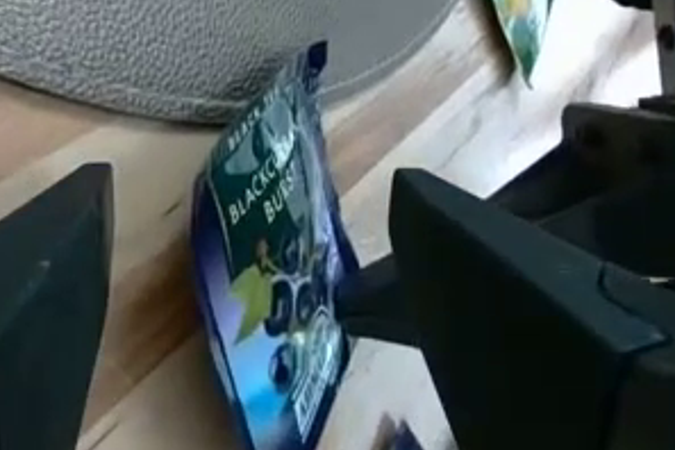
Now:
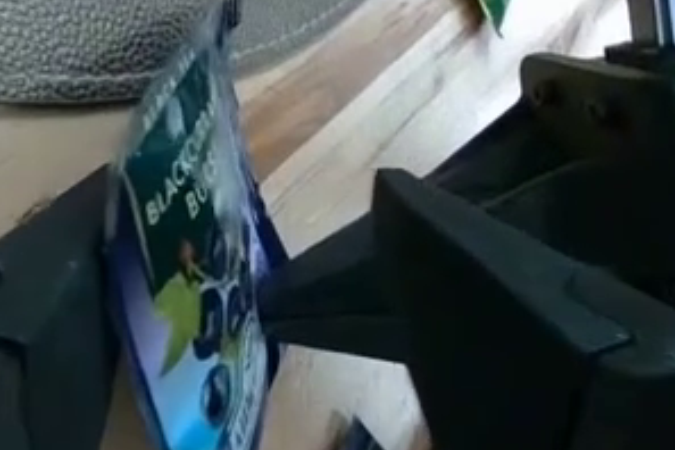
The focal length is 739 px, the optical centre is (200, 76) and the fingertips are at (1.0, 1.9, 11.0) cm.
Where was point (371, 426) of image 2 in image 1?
[415, 432]
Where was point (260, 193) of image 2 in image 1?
[339, 210]
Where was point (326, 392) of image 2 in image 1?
[384, 391]
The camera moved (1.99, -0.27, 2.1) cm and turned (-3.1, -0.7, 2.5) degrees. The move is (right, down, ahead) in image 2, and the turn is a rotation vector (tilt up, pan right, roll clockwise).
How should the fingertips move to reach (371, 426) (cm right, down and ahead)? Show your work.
Same point in image 1: (415, 432)
Lens distortion: small
Without the rotation = (415, 432) rotated by (3.1, 0.7, -2.5) degrees = (434, 376)
Disparity in x = 434 - 371 = 63 px
Pixels from centre = 434 - 200 = 234 px
Depth = (focal length · move right - pixels from centre · move ahead) / disparity = (739 · 1.99 - 234 · 2.1) / 63 = (1470.61 - 491.4) / 63 = 979.21 / 63 = 15.5 cm
Right of the camera = (x - centre x) · depth / focal length = (371 - 200) · 15.5 / 739 = 3.6 cm
Down from the camera = (y - centre y) · depth / focal length = (426 - 76) · 15.5 / 739 = 7.3 cm
From the fingertips = (right, down, depth) - fingertips = (3.6, 7.3, 15.5) - (1.0, 1.9, 11.0) = (2.6, 5.4, 4.5) cm
Between the fingers? no
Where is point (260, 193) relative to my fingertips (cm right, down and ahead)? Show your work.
Same point in image 1: (339, 210)
Lens distortion: small
Without the rotation = (339, 210) rotated by (3.1, 0.7, -2.5) degrees = (352, 163)
Disparity in x = 352 - 260 = 92 px
Pixels from centre = 352 - 200 = 152 px
Depth = (focal length · move right - pixels from centre · move ahead) / disparity = (739 · 1.99 - 152 · 2.1) / 92 = (1470.61 - 319.2) / 92 = 1151.41 / 92 = 12.5 cm
Right of the camera = (x - centre x) · depth / focal length = (260 - 200) · 12.5 / 739 = 1.0 cm
Down from the camera = (y - centre y) · depth / focal length = (193 - 76) · 12.5 / 739 = 2.0 cm
From the fingertips = (right, down, depth) - fingertips = (1.0, 2.0, 12.5) - (1.0, 1.9, 11.0) = (0.0, 0.1, 1.5) cm
Between the fingers? maybe
